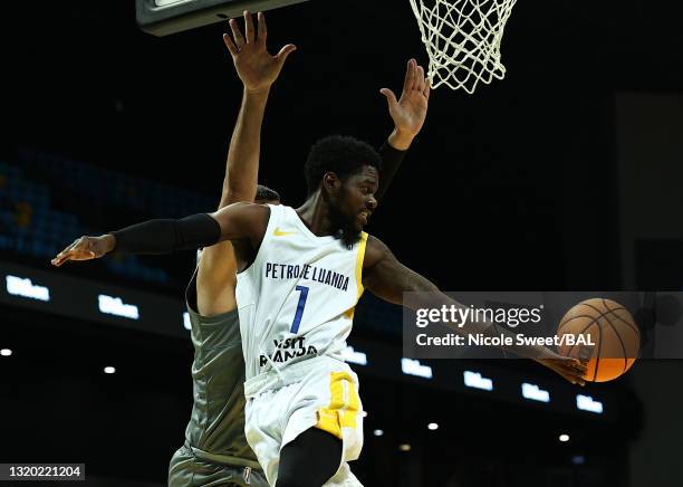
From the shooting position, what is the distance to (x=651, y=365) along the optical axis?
2547 cm

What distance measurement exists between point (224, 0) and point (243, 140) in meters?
1.17

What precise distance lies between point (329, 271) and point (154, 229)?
66 cm

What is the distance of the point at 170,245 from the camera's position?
4899 mm

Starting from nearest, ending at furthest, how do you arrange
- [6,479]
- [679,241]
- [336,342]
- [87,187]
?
[336,342] < [6,479] < [87,187] < [679,241]

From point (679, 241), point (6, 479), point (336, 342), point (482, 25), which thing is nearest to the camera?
point (336, 342)

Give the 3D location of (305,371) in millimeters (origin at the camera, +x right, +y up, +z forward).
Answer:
(-97, -343, 5192)

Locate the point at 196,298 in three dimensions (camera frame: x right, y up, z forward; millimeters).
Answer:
(-489, -187, 6549)

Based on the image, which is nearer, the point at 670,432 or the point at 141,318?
the point at 141,318

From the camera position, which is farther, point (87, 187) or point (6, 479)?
point (87, 187)

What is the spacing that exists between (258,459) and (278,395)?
61 cm

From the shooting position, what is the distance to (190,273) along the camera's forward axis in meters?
21.7

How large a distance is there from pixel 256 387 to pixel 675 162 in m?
20.7

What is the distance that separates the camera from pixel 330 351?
5.27 meters

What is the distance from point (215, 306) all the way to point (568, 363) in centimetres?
147

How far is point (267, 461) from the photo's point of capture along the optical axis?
5134 mm

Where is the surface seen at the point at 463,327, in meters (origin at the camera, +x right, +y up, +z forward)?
(0.35, -0.24, 5.49)

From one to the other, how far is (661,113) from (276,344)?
68.8 ft

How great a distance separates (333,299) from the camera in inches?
211

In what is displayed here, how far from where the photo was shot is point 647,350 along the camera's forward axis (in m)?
24.5

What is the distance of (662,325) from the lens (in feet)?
77.2

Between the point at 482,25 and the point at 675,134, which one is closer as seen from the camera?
the point at 482,25

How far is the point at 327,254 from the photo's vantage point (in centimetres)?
540
